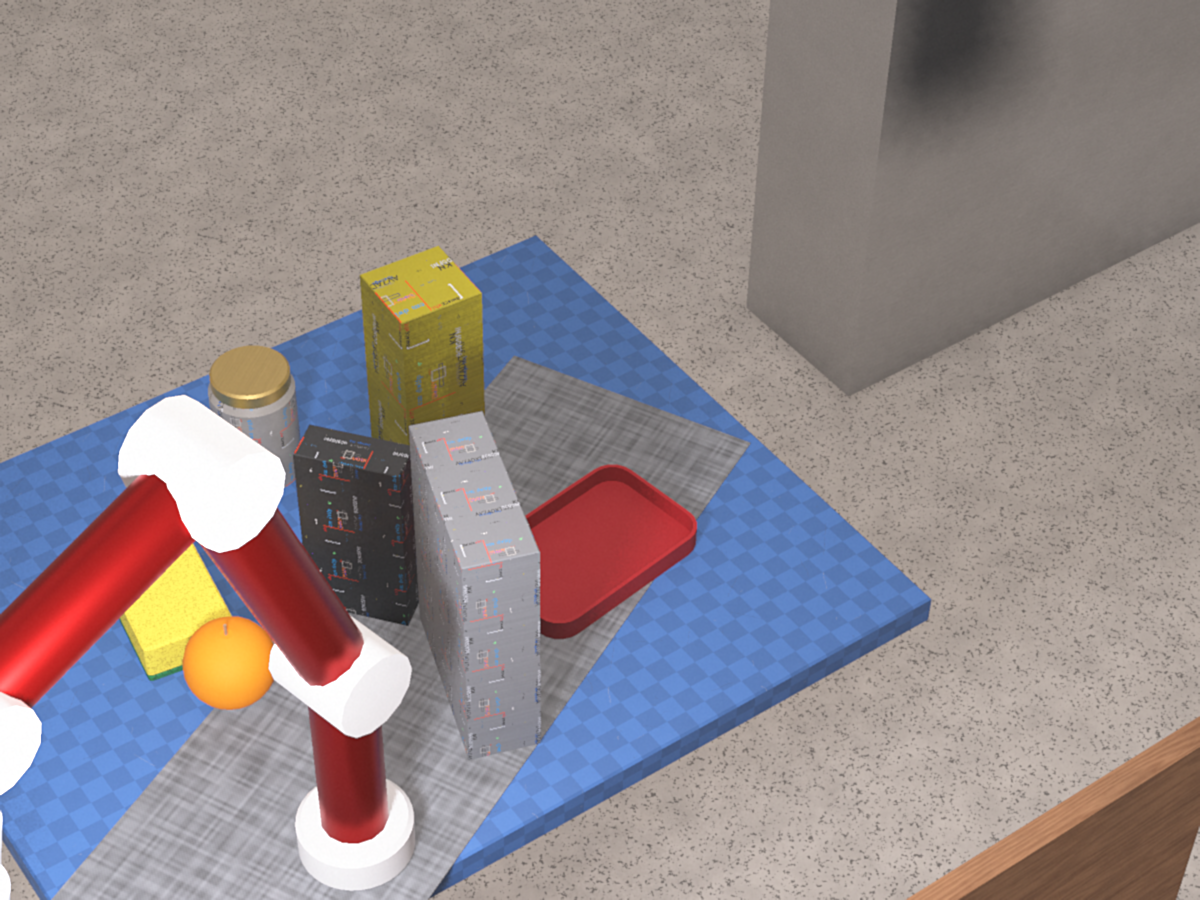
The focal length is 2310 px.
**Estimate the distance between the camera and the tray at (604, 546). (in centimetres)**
roughly 193 cm

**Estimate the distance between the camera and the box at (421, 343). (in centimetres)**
roughly 185 cm

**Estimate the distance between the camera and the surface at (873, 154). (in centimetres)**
roughly 292 cm

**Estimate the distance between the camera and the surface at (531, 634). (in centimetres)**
roughly 169 cm

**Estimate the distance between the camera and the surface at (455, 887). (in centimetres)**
roughly 260 cm

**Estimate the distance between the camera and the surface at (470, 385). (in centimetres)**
roughly 191 cm

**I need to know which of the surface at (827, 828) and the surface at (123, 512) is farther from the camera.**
the surface at (827, 828)

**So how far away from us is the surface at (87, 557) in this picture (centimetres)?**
roughly 130 cm

